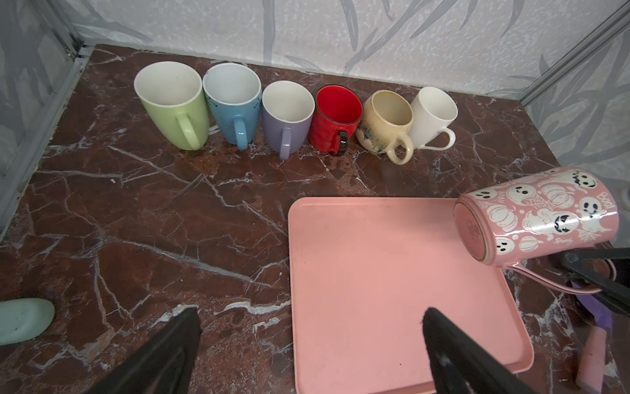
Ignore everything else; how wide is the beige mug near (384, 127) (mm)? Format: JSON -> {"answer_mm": 87}
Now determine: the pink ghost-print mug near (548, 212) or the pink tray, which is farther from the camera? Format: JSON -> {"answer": "pink tray"}
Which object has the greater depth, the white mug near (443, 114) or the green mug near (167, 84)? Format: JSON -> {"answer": "white mug"}
